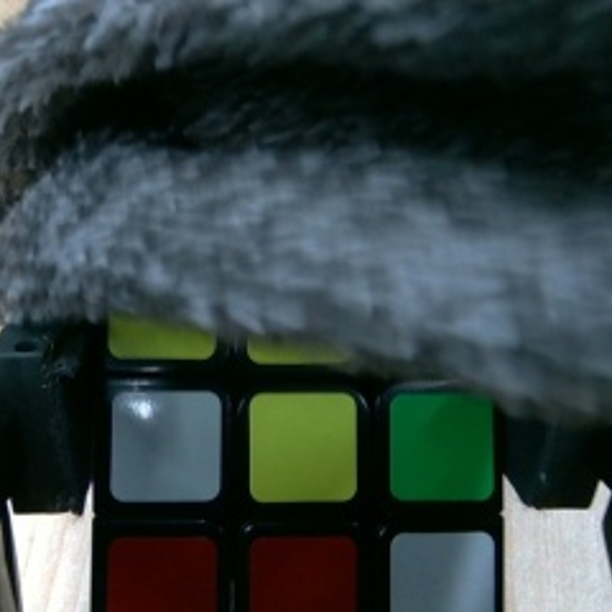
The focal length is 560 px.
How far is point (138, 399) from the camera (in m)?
0.083
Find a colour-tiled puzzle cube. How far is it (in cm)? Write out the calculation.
Position in the image: (299, 475)
Edge pixels: (95, 465), (501, 465)
Span in pixels = 501 - 95 = 406 px
True span ≈ 6.0 cm
Depth = focal length × true span / span in pixels = 560 × 6.0 / 406 = 8.3 cm
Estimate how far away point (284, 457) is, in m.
0.082
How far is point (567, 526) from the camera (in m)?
0.151
